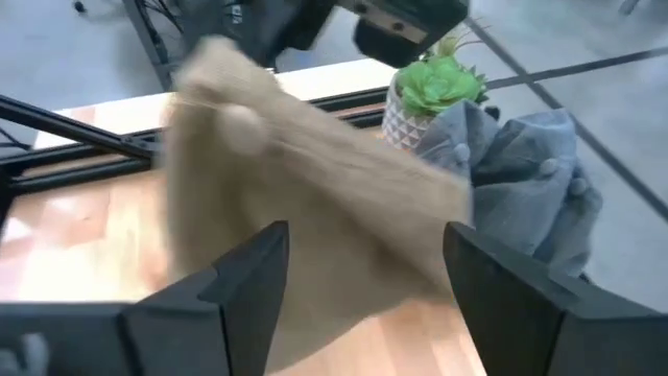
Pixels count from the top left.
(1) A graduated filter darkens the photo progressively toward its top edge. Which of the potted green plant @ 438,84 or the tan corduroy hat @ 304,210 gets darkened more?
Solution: the potted green plant
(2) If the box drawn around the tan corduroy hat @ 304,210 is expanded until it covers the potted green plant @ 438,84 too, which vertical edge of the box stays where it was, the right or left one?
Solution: left
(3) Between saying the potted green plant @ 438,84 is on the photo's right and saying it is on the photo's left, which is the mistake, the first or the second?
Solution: the second
